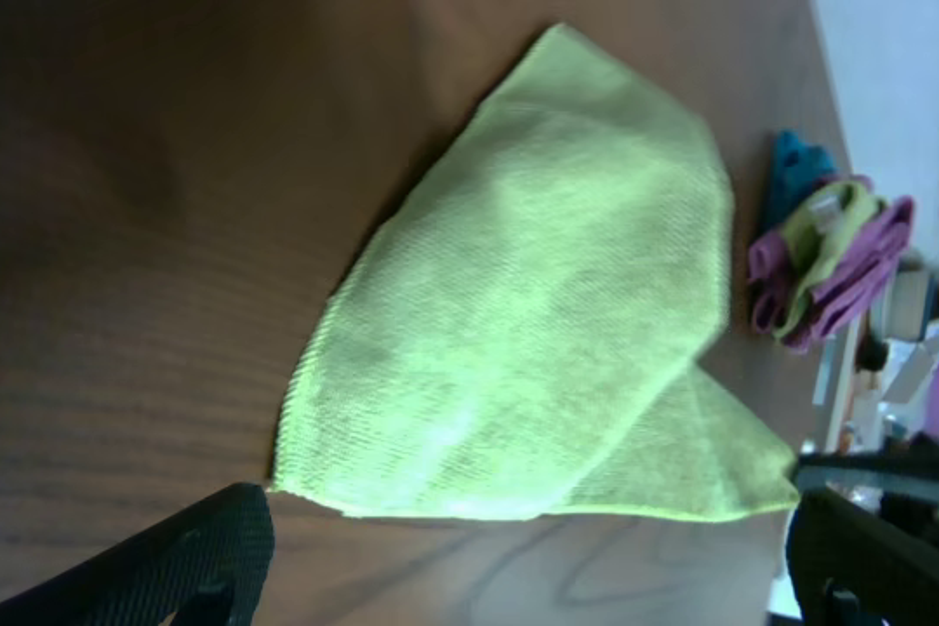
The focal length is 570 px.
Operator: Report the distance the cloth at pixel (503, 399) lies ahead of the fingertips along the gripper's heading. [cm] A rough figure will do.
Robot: approximately 11 cm
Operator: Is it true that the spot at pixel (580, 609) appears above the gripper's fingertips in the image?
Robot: no
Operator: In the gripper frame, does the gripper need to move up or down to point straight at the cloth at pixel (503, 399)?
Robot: down
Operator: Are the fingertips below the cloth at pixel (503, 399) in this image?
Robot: yes
